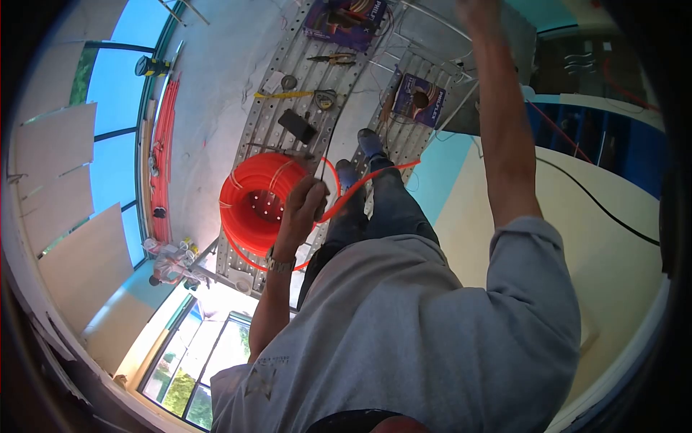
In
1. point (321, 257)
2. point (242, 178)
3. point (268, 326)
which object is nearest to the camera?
point (268, 326)

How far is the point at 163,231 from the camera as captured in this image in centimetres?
314.3

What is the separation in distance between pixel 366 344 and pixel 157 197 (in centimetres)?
426.3

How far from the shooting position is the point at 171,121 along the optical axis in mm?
2472

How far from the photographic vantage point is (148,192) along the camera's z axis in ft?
9.131

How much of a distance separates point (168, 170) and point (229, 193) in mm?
3145

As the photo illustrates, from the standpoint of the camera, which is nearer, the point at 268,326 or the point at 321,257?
the point at 268,326

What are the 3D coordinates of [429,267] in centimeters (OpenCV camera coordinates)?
(15.5, 8.1, 34.9)

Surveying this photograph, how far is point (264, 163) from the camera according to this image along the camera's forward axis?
2.615ft

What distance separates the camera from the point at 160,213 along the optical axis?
2.940m

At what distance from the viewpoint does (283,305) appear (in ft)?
1.314

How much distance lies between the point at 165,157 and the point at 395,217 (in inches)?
148.65

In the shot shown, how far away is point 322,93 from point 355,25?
0.315 metres

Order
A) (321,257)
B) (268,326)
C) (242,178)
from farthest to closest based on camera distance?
1. (242,178)
2. (321,257)
3. (268,326)

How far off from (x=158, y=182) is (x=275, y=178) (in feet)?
11.730

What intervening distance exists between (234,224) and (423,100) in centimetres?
115.6

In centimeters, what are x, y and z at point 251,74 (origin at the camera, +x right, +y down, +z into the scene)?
(-112.5, -186.1, 222.5)

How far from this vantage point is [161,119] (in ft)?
7.779

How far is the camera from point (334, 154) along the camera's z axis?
2.627 metres

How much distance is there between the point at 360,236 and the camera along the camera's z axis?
51.6cm

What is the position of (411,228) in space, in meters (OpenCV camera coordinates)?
(0.181, 0.021, 0.526)
